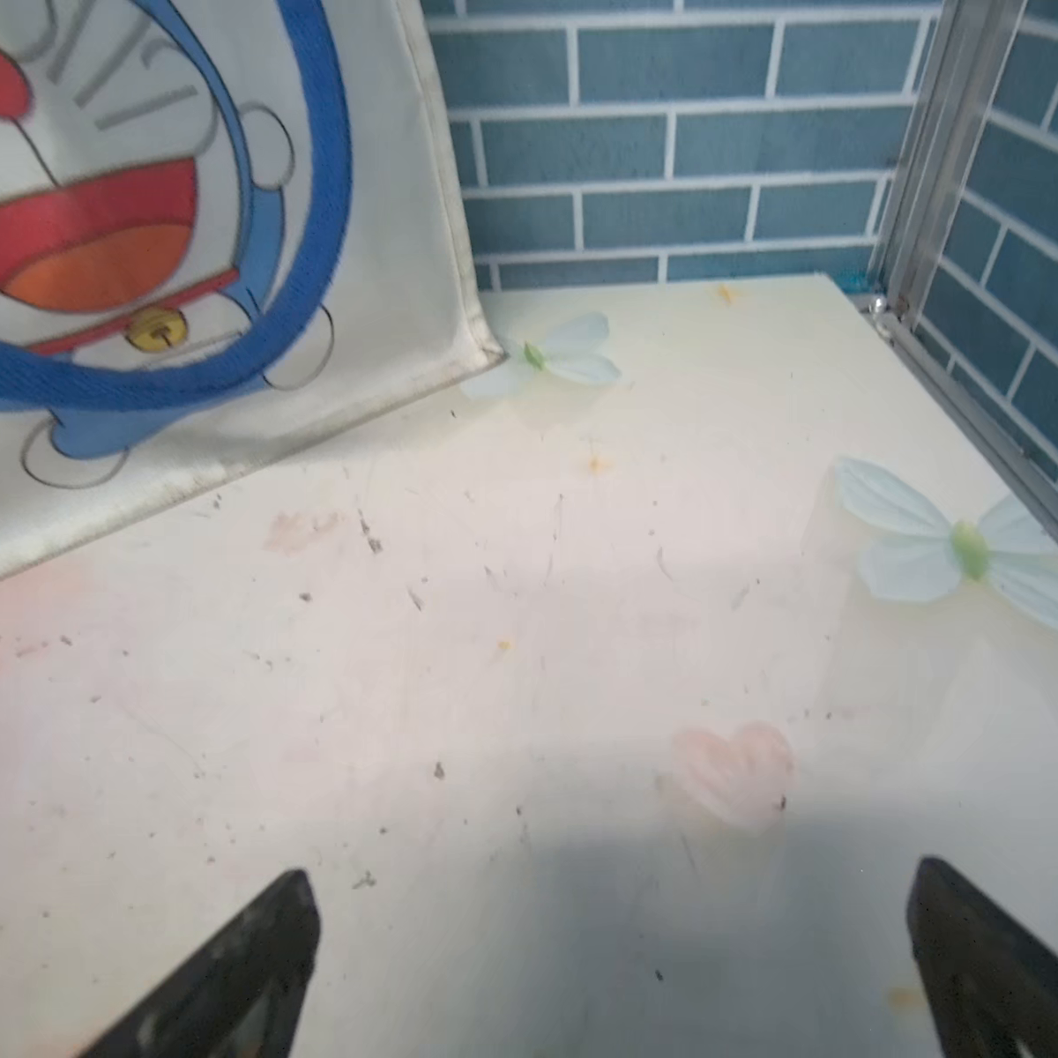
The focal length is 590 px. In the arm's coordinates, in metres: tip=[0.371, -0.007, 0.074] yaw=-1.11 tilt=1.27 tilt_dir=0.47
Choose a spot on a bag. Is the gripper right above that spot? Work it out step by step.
Bag: at (108, 248)
Spot straight below the gripper: (602, 997)
Offset right in the image ≈ -0.169 m
Offset up in the image ≈ 0.178 m
Image right, in the arm's axes = (cos(yaw), sin(yaw)) = (cos(-1.11), sin(-1.11)) = (0.445, -0.896)
Image up, in the arm's axes = (-sin(yaw), cos(yaw)) = (0.896, 0.445)
Move = offset right × image right + offset up × image up = -0.169 × (0.445, -0.896) + 0.178 × (0.896, 0.445) = (0.084, 0.231) m
New position = tip + move = (0.371, -0.007) + (0.084, 0.231) = (0.455, 0.224) m
Distance to move = √(0.084² + 0.231²) = 0.246 m
Lined up (within 0.02 m)? 0.246 ≥ 0.02, so no
